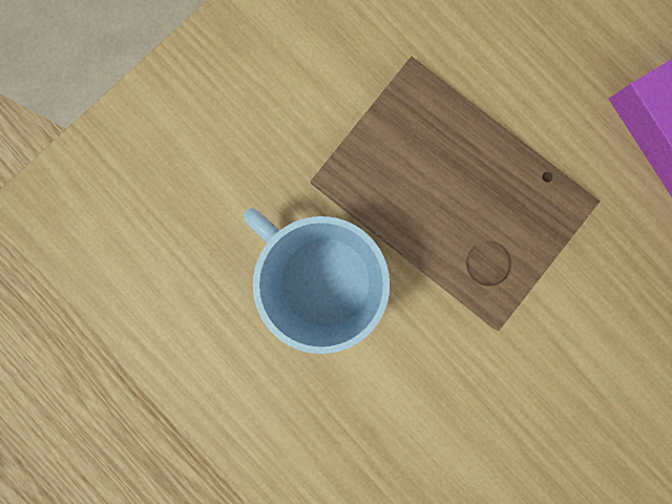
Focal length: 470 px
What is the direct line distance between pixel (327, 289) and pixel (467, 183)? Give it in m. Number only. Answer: 0.124
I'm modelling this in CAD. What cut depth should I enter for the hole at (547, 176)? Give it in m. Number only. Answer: 0.010
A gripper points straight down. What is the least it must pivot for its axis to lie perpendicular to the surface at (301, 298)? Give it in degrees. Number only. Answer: 0
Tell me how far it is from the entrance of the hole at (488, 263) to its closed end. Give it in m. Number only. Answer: 0.006
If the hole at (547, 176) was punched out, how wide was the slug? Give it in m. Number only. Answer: 0.008
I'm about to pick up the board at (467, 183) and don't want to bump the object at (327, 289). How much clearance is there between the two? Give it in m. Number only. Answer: 0.014
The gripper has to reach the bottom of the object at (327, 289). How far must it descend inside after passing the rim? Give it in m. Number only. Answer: 0.073
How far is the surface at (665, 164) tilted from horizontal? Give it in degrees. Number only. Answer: 90
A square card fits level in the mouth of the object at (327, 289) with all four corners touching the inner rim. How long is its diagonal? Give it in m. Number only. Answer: 0.069
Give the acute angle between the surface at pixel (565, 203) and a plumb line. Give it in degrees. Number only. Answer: 90
